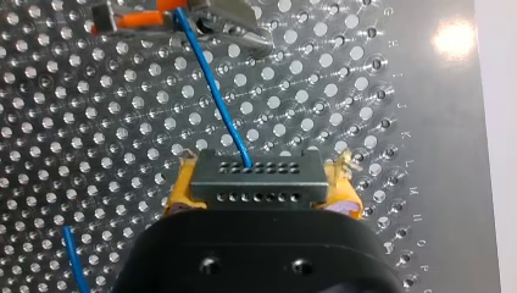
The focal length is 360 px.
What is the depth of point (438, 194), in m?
0.254
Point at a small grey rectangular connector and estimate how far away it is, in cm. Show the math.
Position in the image: (284, 183)
Endpoints: (193, 179), (326, 179)
Span in the image = 326 − 193 = 133 px
True span ≈ 4.4 cm
Distance from the camera = focal length × true span ÷ span in the image = 360 × 4.4 ÷ 133 = 11.9 cm
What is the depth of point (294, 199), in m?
0.124
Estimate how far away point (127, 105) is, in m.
0.278
